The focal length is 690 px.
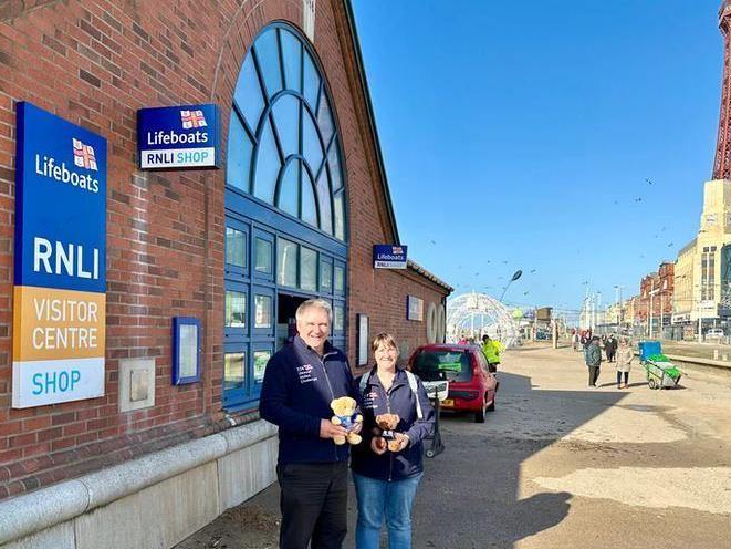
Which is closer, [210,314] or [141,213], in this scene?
[141,213]

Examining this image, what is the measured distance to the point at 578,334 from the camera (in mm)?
56485

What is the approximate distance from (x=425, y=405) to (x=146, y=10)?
3499 millimetres

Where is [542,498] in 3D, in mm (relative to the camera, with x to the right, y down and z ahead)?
(1725, 2188, 6773)

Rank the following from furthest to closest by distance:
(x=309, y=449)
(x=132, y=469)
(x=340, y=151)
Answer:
(x=340, y=151)
(x=132, y=469)
(x=309, y=449)

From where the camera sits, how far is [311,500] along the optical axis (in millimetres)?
3546

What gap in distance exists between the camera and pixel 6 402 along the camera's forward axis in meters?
3.54

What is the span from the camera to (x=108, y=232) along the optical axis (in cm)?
449

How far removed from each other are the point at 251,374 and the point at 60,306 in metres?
3.45

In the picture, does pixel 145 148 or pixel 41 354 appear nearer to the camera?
pixel 41 354

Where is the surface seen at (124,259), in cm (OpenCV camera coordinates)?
(-167, -10, 468)

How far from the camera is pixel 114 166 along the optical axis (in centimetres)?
458

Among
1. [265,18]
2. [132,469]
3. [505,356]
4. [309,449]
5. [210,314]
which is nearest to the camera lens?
[309,449]

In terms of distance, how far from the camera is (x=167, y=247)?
5236 mm

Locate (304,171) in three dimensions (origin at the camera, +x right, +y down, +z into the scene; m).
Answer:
(-0.82, -1.39, 9.20)

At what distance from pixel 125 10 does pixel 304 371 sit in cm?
297

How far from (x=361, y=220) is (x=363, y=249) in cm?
51

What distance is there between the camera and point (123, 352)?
468cm

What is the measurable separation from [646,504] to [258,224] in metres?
4.74

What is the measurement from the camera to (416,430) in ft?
13.3

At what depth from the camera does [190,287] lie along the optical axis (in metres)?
5.62

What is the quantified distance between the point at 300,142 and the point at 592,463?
18.0ft
